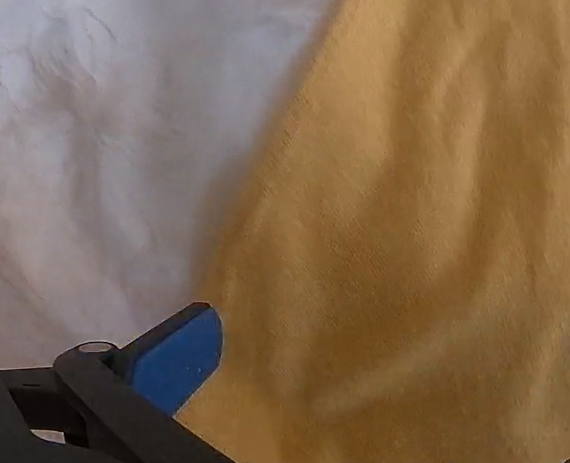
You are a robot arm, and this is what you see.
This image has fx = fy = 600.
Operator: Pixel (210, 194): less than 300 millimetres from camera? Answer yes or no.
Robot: Yes
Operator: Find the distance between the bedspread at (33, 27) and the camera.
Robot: 204 millimetres
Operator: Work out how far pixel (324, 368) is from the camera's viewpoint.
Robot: 176 millimetres
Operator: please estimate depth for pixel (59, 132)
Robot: 196 millimetres
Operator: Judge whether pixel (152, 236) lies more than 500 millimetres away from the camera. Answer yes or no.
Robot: No
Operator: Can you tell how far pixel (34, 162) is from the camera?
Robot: 195 millimetres
